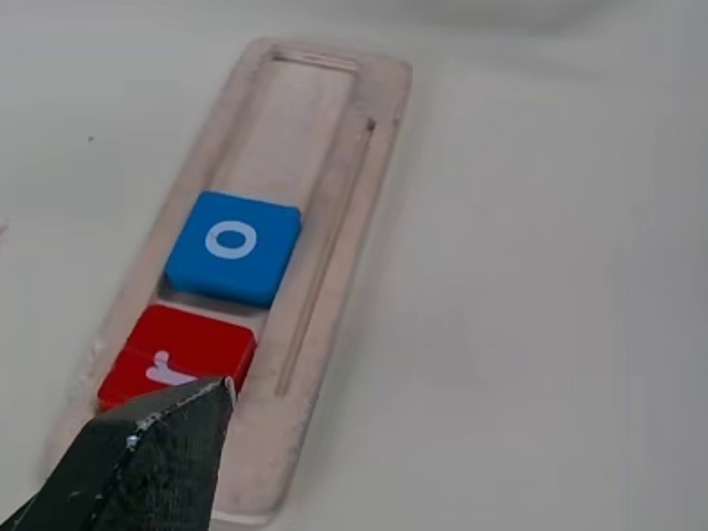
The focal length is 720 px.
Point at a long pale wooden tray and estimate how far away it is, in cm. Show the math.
Location: (298, 132)
Edges: (149, 239), (341, 305)
Size in pixels = sqrt((341 - 149)**2 + (305 - 239)**2) = 203 px
Physical size ~ 5.8 cm
Depth = focal length * physical size / size in pixels = 720 * 5.8 / 203 = 20.6 cm
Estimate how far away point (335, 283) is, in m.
0.19
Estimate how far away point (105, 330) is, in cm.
18.3
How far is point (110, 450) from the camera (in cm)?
7.1
